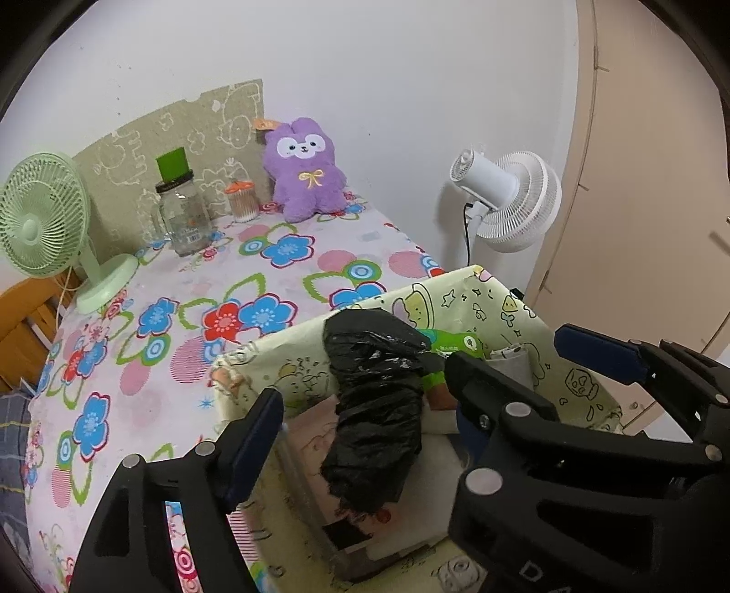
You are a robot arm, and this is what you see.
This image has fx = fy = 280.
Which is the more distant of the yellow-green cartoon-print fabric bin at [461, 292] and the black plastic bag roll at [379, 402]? yellow-green cartoon-print fabric bin
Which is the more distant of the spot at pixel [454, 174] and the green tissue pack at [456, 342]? spot at pixel [454, 174]
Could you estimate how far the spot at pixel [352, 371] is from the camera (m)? 0.138
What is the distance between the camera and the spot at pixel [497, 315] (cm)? 18.6
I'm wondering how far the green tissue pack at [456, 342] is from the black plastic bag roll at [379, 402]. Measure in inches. 3.3
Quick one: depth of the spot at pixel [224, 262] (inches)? 15.3
